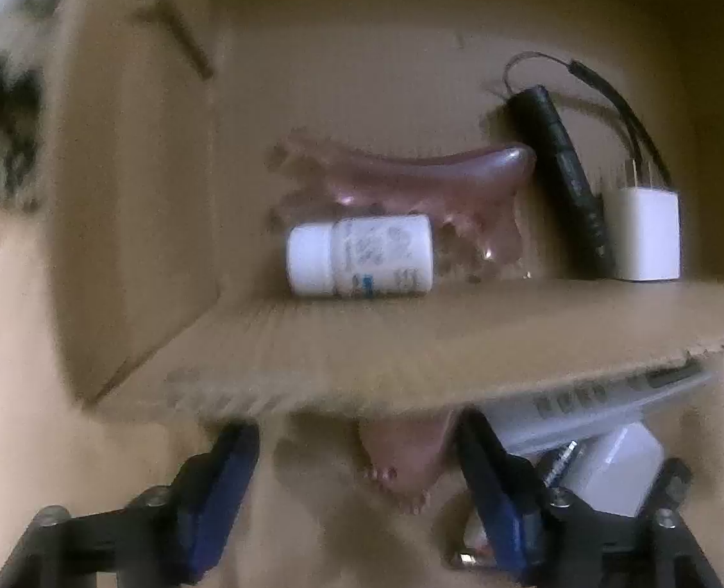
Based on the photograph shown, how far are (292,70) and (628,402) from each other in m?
0.179

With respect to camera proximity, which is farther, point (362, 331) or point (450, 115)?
point (450, 115)

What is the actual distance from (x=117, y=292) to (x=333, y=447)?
0.092 meters

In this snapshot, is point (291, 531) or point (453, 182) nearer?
point (291, 531)

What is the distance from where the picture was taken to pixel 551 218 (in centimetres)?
15.6

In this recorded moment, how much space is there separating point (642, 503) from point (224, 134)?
0.231m

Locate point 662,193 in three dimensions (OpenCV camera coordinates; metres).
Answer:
(0.140, -0.049, 0.141)

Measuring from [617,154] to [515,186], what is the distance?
7.1 centimetres

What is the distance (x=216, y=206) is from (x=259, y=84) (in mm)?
53

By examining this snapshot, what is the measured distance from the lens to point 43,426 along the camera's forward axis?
120 millimetres

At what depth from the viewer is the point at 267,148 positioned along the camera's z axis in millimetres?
143

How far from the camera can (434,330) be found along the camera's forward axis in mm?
92

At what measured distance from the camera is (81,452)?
11.9cm

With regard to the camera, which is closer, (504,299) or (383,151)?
(504,299)

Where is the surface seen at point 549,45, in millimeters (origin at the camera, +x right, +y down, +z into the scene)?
(92, -124, 150)

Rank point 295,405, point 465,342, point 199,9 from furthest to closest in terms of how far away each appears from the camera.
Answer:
point 199,9 → point 465,342 → point 295,405

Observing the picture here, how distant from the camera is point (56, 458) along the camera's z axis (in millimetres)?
116

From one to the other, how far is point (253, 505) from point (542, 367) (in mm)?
108

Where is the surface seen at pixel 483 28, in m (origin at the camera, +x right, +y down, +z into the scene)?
(0.056, -0.123, 0.146)

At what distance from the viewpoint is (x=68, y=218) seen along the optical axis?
0.049 metres

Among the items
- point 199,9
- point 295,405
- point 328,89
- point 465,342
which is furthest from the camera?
point 328,89

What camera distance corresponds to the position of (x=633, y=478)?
12.2 cm

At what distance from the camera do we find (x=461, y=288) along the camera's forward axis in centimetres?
14.4
